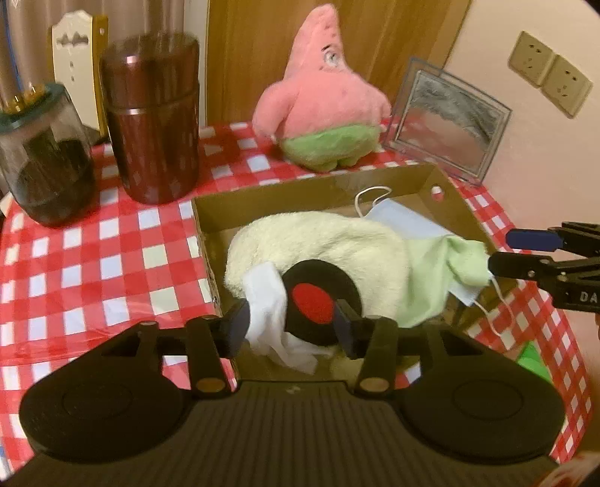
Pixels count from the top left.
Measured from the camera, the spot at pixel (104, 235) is 11.1 inches away.
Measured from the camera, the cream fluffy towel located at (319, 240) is 9.8 inches away.
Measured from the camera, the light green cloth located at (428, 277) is 9.3 inches away.
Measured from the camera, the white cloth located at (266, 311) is 7.9 inches away.
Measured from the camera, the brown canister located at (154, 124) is 9.6 inches away.
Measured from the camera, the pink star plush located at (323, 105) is 12.5 inches away.
